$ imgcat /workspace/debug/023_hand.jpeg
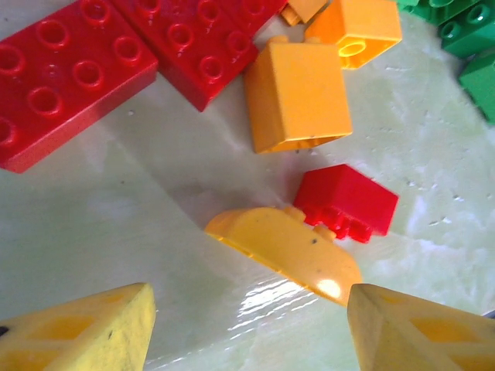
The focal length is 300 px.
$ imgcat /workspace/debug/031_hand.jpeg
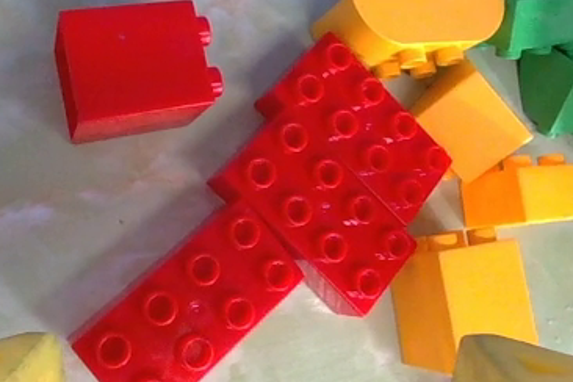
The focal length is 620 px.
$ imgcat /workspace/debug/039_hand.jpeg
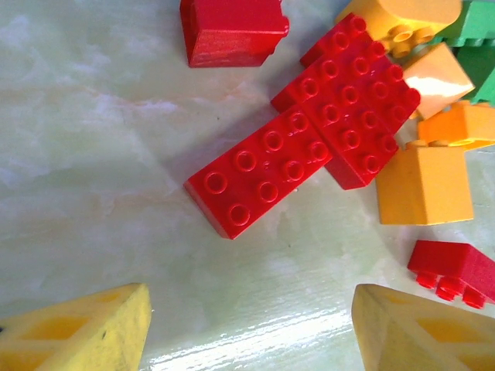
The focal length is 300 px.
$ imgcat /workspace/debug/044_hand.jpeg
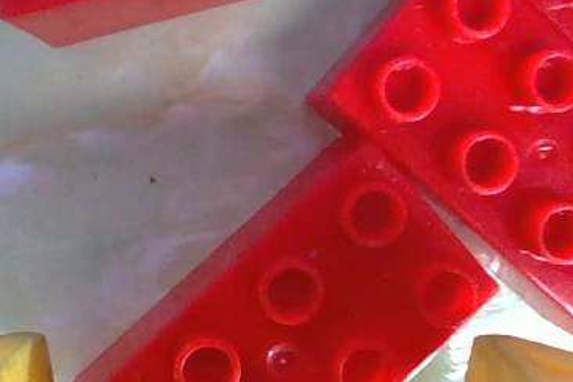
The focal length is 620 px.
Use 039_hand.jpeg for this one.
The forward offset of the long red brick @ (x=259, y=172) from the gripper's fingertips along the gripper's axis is 2 inches.
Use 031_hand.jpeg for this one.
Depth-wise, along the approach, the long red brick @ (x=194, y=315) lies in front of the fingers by 2 inches.
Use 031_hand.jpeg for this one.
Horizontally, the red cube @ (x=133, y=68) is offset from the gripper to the left.
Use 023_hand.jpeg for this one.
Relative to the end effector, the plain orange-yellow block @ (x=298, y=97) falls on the right.
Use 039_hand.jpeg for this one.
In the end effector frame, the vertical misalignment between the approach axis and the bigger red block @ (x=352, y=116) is 1 inch up.
